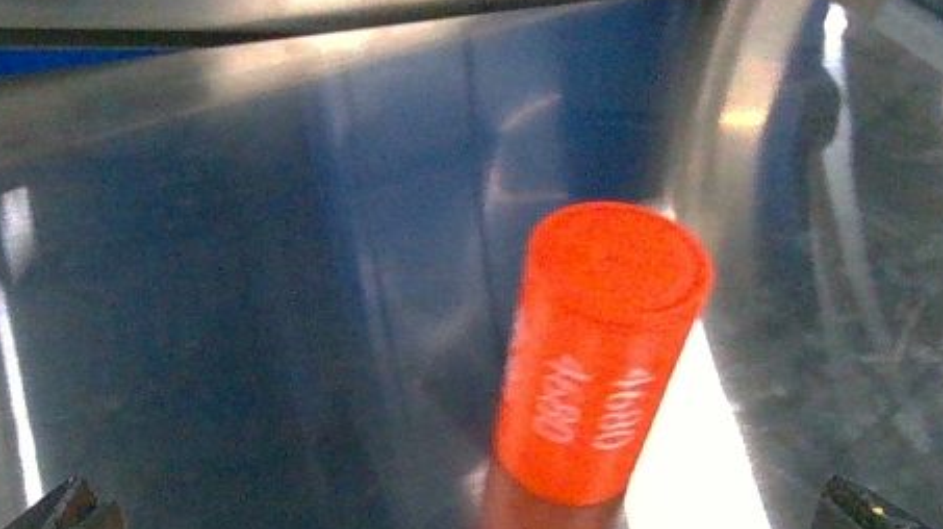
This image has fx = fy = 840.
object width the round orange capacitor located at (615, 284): 42 millimetres.
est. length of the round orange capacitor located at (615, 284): 93 millimetres.
